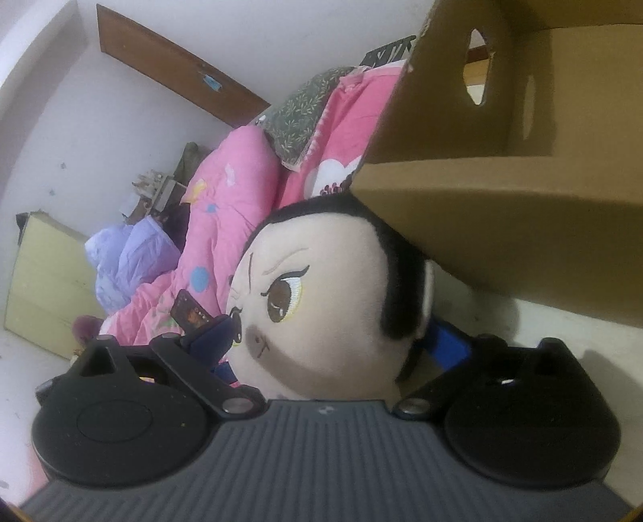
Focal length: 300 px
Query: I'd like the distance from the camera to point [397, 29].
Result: 109.1 centimeters
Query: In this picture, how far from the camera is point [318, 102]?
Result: 58.1 centimeters
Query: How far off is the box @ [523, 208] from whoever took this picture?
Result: 6.9 centimeters
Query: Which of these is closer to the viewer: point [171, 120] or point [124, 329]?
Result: Point [124, 329]
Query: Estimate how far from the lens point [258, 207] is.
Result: 59.7 centimeters
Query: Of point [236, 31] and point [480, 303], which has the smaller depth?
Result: Point [480, 303]
